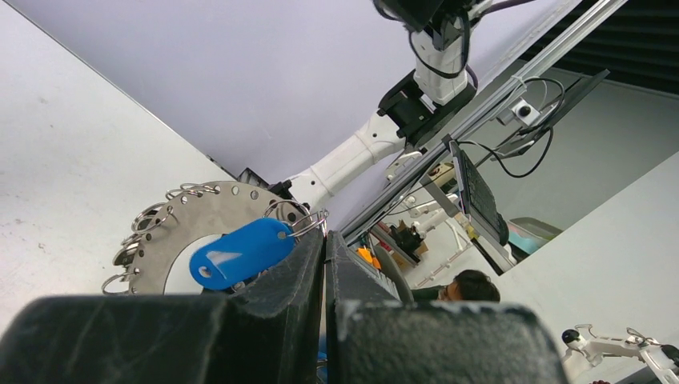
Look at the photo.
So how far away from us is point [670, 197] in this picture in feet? Around 6.9 ft
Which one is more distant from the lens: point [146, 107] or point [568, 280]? Point [568, 280]
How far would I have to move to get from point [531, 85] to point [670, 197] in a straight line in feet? Around 6.8 ft
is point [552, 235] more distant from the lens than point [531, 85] Yep
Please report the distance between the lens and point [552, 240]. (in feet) Around 7.9 ft
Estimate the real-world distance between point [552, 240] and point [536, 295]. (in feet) Around 1.4 ft
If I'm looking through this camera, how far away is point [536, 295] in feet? Around 7.5 ft
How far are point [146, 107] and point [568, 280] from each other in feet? Around 8.3 ft
